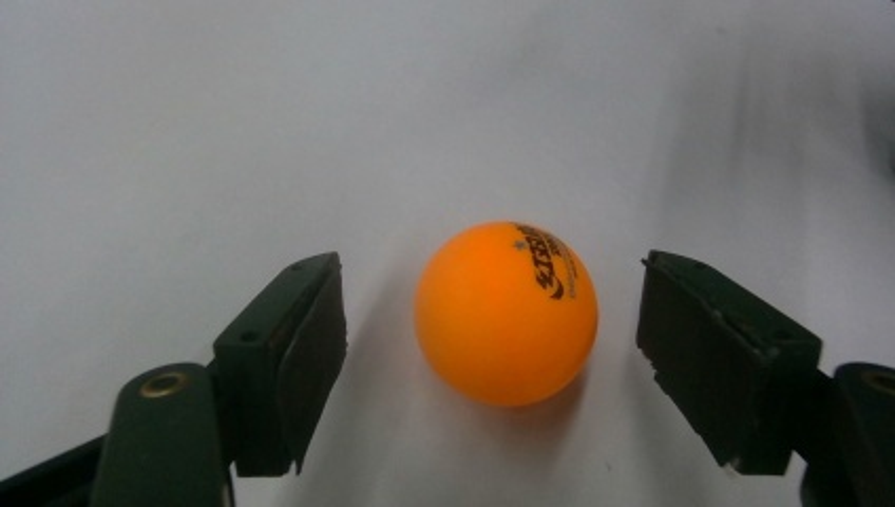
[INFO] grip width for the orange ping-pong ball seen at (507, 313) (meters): 0.04
